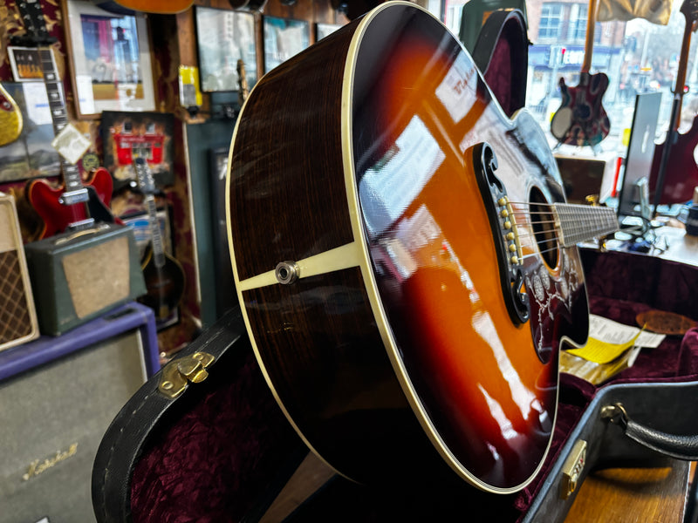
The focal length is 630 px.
Prompt: Next, the distance between the yellow paper seen at column 603, row 349 and the brass latch seen at column 573, row 469. (Unit: mm)
Response: 384 mm

Prompt: What's the span of the guitar bridge seen at column 502, row 233 along its longest direction in mm?
Response: 204 mm

